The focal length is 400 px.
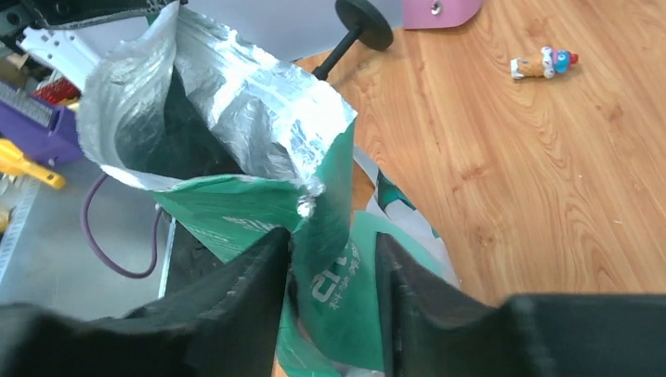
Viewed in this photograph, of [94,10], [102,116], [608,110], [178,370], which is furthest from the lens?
[608,110]

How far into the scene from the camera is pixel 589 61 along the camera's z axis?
0.515m

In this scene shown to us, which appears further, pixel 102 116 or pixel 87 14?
pixel 87 14

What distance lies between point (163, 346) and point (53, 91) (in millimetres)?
998

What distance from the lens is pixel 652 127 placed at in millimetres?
442

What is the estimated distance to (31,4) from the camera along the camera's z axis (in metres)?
0.210

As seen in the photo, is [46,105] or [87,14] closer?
[87,14]

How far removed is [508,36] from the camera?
584mm

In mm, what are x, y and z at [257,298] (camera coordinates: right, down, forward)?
(-19, 28, 101)

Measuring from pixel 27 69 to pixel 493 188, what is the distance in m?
1.452

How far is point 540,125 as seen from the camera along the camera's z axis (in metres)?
0.493

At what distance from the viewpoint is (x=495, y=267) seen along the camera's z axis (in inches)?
16.75

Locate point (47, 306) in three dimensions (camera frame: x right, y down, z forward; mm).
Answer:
(-439, 183, 622)

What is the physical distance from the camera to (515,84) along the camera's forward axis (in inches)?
21.15

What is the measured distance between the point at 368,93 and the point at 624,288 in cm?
41.9

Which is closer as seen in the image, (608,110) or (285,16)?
(608,110)

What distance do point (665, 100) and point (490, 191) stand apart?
0.231 metres

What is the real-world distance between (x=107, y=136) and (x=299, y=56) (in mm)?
686

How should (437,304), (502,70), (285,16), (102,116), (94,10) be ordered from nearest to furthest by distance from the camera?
(437,304) < (102,116) < (94,10) < (502,70) < (285,16)

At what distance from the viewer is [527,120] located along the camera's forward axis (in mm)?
504

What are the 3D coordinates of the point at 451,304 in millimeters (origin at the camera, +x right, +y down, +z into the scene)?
(24, 23, 79)

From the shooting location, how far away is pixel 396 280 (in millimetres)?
95

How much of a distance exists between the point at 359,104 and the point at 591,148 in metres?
0.319
